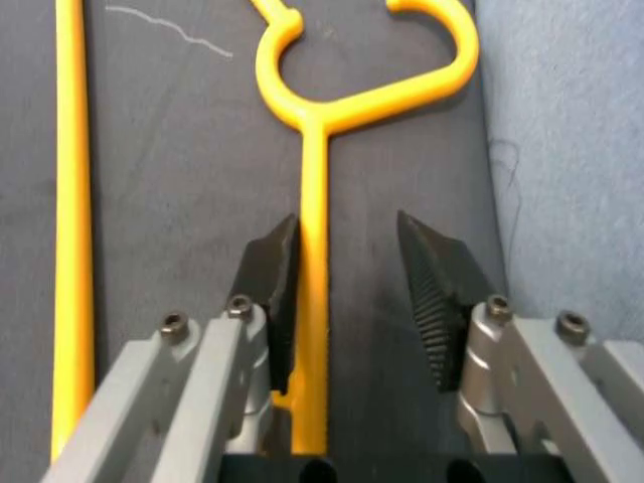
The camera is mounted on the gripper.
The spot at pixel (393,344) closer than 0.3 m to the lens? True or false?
true
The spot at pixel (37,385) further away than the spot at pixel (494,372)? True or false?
true
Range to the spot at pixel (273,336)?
0.091 m
